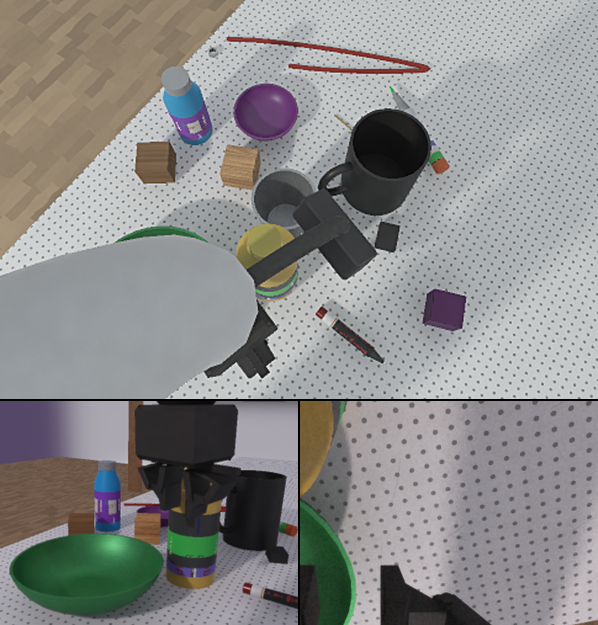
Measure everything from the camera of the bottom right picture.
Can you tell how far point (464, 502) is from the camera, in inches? around 9.6 inches
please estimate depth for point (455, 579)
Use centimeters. around 27.2 centimeters
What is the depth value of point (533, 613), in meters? around 0.301 meters
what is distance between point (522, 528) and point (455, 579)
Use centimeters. around 6.0 centimeters
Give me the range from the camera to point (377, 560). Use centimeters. around 25.2 centimeters
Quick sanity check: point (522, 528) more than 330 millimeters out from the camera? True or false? false
